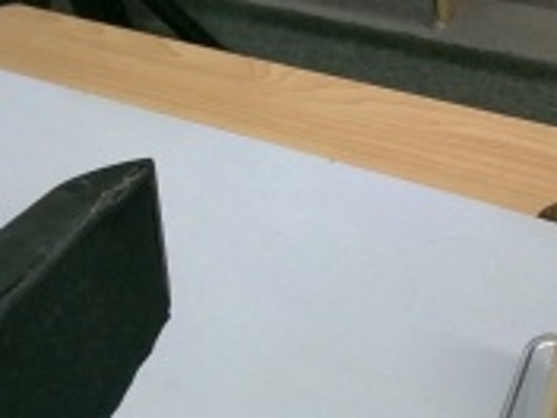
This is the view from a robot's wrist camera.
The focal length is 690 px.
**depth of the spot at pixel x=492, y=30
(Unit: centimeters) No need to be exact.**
154 cm

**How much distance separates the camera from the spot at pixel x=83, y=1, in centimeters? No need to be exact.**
164 cm

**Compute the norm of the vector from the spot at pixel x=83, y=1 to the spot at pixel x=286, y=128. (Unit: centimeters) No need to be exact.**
131 cm

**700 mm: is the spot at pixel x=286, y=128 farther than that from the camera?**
No

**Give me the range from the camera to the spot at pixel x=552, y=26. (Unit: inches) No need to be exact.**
59 in

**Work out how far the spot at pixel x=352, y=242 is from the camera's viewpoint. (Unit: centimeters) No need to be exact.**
37 cm

